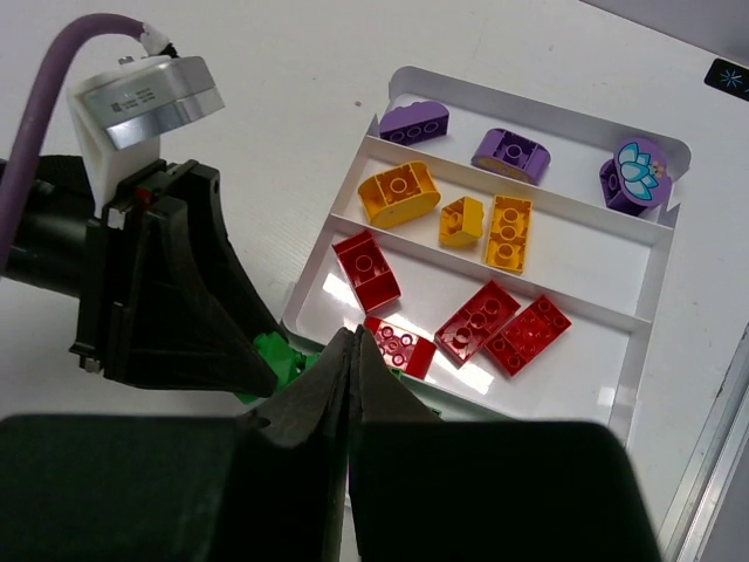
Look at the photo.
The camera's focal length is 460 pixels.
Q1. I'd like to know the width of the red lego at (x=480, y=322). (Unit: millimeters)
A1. about 31 millimeters

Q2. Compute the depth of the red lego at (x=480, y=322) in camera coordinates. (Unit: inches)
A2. about 14.2 inches

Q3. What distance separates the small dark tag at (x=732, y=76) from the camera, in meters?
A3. about 0.430 meters

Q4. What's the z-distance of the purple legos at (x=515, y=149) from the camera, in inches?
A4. about 15.8 inches

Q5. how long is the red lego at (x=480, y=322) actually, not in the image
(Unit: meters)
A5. about 0.067 meters

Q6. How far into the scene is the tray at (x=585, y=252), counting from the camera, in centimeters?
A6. about 38.7 centimeters

